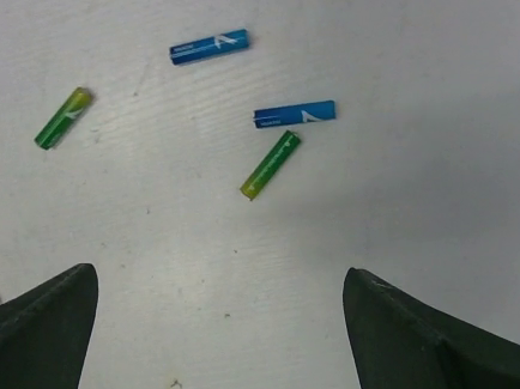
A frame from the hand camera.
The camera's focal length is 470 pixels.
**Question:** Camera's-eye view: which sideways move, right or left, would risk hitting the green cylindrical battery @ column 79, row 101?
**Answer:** Left.

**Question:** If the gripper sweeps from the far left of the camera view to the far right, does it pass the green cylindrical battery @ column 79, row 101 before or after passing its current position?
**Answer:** Before.

